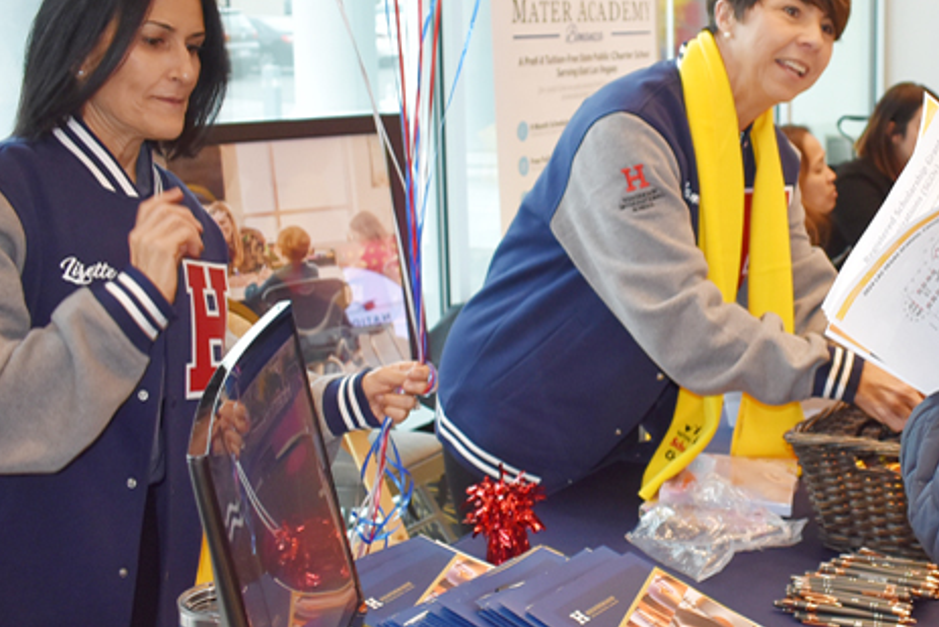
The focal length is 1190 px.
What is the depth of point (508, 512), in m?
1.45
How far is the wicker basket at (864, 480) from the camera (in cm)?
150.3
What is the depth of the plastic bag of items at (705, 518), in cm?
159.1
